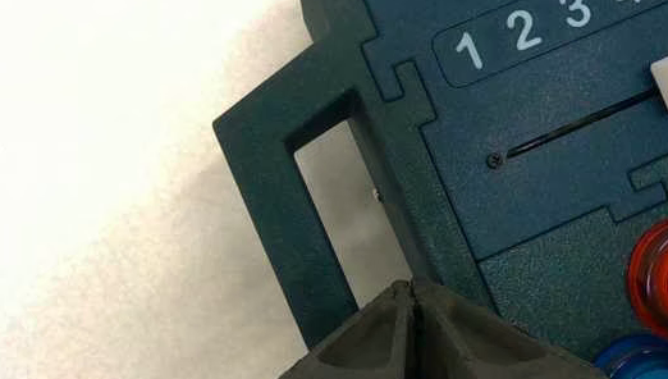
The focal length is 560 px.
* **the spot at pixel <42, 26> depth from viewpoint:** 22.7 cm
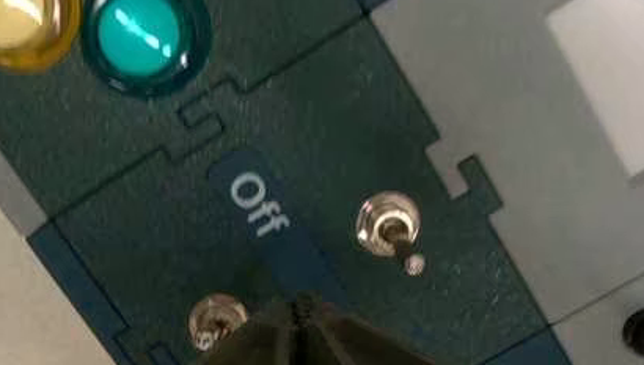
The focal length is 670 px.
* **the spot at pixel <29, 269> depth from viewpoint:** 26.4 cm
